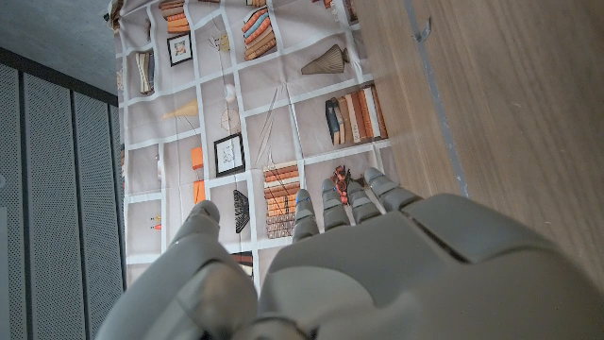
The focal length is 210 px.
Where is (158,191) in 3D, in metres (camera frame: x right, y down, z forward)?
(-0.446, 0.046, 0.673)

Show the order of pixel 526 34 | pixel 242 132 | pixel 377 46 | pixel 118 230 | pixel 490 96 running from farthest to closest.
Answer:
pixel 118 230 → pixel 242 132 → pixel 377 46 → pixel 490 96 → pixel 526 34

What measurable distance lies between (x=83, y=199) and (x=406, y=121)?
1544mm

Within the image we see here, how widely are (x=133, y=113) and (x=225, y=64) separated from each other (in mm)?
377

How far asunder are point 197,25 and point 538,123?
0.900 m

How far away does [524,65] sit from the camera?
14.5 cm

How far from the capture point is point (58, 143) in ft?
3.582

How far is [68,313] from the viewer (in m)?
0.958

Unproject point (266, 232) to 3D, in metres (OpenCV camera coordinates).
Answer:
(-0.084, 0.143, 0.570)

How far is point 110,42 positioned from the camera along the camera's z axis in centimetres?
107.6

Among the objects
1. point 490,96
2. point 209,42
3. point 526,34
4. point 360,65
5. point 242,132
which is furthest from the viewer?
point 209,42

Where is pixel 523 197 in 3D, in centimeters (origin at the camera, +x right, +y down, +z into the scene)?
(18.2, 1.6, 16.9)

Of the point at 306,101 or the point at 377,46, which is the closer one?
the point at 377,46

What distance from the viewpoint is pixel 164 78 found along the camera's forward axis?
735mm

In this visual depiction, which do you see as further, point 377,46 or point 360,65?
point 360,65

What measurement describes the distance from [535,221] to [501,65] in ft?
0.373

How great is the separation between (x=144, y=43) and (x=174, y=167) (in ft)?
1.556

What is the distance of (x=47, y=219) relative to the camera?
97.6 centimetres

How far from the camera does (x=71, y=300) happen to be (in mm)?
976

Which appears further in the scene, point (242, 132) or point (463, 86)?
point (242, 132)

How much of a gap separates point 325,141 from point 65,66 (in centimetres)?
154.6

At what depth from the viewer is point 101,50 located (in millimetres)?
1106

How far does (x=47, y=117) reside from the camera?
107.6 cm
